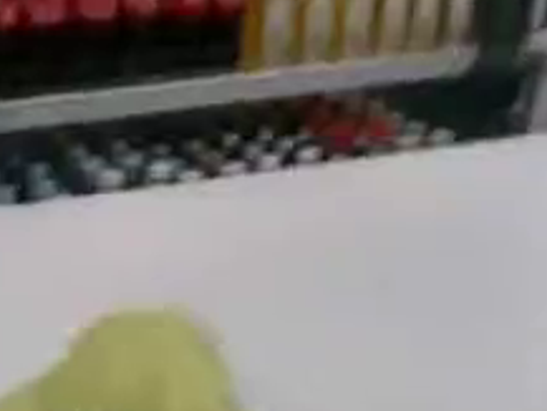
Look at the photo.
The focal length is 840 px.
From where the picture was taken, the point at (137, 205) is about 62.0 centimetres away.
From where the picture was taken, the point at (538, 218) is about 66.4 centimetres away.
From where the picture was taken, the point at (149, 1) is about 116.3 centimetres away.
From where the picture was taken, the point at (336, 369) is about 43.7 centimetres away.
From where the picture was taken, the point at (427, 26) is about 146.3 centimetres away.
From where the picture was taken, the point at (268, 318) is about 48.0 centimetres away.
